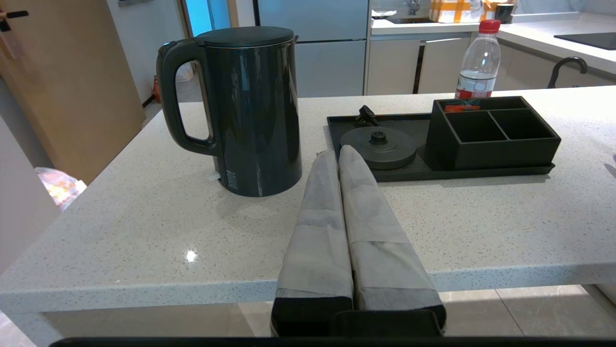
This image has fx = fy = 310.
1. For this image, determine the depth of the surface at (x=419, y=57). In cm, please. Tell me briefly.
The camera sees the surface at (x=419, y=57) at a depth of 196.9 cm.
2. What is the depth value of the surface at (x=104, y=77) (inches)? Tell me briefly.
The surface at (x=104, y=77) lies at roughly 88.0 in from the camera.
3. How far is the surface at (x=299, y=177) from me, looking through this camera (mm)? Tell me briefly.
The surface at (x=299, y=177) lies at roughly 522 mm from the camera.
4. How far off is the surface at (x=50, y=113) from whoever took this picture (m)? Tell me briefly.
Measured from the camera, the surface at (x=50, y=113) is 1.702 m away.
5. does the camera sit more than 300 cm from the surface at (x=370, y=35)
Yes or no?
no
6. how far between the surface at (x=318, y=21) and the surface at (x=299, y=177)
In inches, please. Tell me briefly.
The Euclidean distance from the surface at (x=318, y=21) to the surface at (x=299, y=177) measures 60.3 in.
